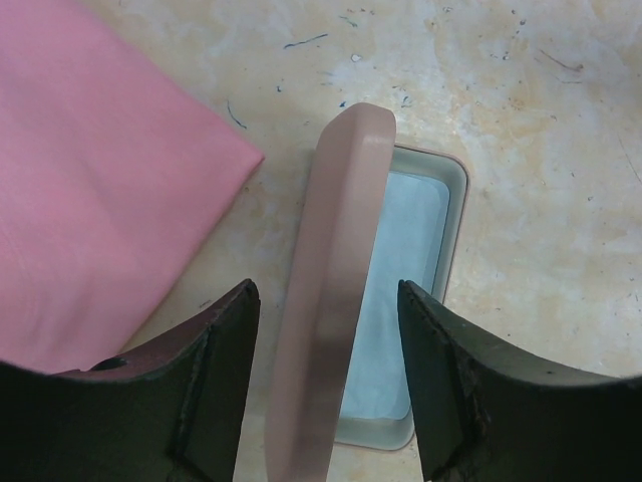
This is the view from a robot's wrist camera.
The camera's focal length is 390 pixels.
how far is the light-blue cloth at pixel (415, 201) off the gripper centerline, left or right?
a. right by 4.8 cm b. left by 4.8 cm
a
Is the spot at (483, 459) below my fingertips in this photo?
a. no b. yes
b
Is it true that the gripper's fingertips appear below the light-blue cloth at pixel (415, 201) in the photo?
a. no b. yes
b
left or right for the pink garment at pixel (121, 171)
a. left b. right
a
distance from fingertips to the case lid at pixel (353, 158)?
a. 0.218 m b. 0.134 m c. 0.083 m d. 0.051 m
d
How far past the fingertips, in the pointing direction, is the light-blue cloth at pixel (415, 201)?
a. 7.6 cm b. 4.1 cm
a
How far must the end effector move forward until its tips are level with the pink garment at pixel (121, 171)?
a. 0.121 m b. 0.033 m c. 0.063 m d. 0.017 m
c
